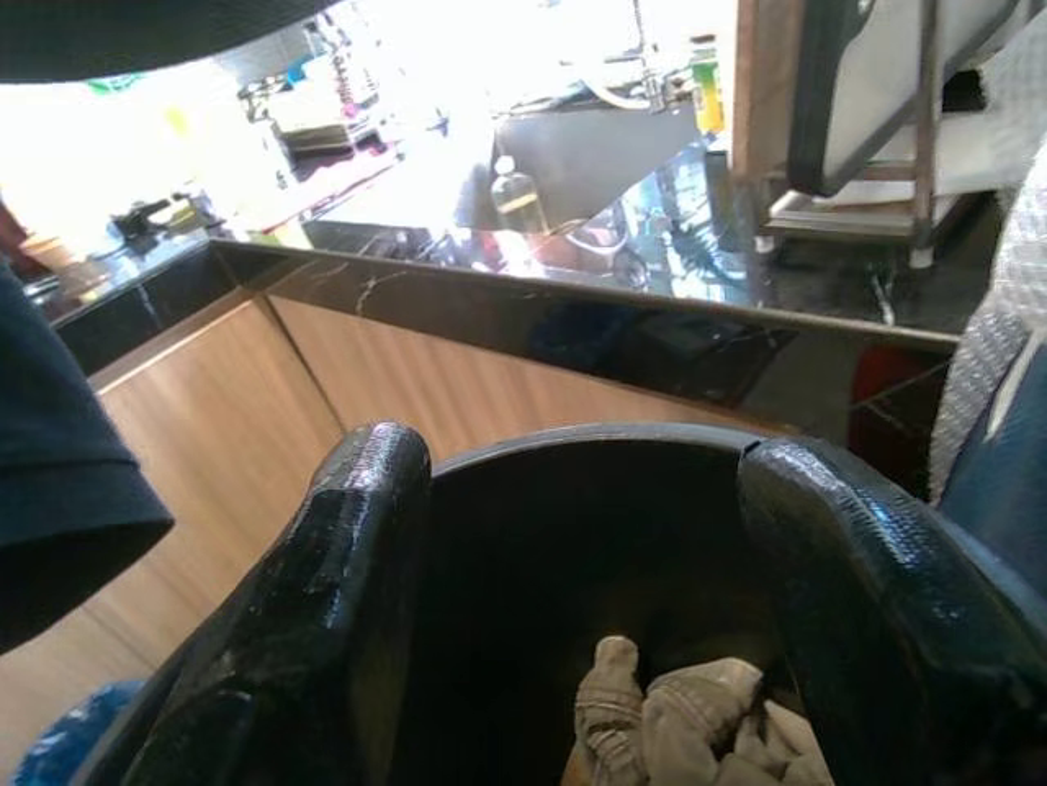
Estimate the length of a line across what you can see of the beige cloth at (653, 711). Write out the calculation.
Real span ≈ 10.1 cm
Edges: (575, 711), (792, 711)
Span in the image = 792 - 575 = 217 px
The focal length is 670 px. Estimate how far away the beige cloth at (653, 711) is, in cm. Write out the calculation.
Depth = focal length * real span / span in the image = 670 * 10.1 / 217 = 31.2 cm
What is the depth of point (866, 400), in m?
0.427
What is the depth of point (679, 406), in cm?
57.0
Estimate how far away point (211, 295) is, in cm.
114.6
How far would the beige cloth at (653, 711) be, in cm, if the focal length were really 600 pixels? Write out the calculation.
Depth = focal length * real span / span in the image = 600 * 10.1 / 217 = 27.9 cm
